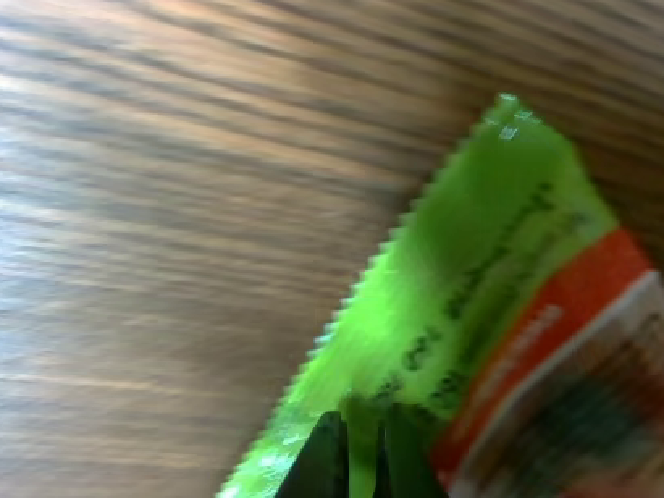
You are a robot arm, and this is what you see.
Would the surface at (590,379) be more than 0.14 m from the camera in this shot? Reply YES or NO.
NO
